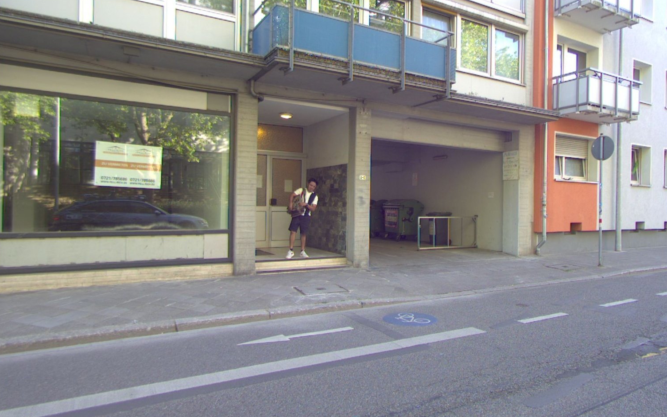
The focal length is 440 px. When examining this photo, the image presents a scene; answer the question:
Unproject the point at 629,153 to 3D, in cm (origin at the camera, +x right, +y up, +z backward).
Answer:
(1064, 190, -1516)

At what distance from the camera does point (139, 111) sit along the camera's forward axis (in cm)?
827

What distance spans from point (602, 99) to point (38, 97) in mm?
12942

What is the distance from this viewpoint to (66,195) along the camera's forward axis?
19094mm

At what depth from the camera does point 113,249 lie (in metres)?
7.44

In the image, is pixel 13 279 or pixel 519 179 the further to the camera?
pixel 519 179

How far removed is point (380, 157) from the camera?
1597 cm

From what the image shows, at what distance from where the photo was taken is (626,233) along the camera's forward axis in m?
14.6

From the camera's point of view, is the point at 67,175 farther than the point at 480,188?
Yes

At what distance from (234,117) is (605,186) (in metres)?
11.9

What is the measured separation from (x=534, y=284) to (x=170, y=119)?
7.89m

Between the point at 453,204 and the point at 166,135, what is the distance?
8.94 meters

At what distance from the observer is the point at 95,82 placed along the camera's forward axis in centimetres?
722

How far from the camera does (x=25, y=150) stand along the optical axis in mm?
11073

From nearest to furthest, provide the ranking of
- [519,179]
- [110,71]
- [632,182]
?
[110,71]
[519,179]
[632,182]

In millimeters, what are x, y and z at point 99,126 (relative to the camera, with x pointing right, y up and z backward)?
(-6725, 2282, -12839)

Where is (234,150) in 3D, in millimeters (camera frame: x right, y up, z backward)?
(-1845, 1037, -8185)

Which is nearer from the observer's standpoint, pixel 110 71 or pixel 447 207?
pixel 110 71

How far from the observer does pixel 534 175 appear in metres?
12.0

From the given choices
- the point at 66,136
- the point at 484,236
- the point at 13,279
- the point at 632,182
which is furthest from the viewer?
the point at 66,136

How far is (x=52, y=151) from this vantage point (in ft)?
56.1

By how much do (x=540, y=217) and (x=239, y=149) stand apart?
842 cm

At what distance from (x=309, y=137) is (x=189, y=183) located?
3505mm
